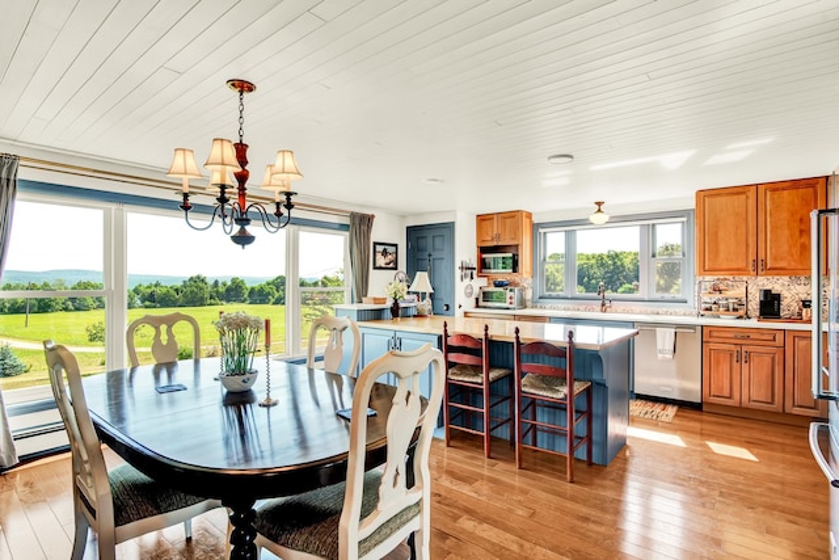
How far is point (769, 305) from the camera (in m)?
4.480
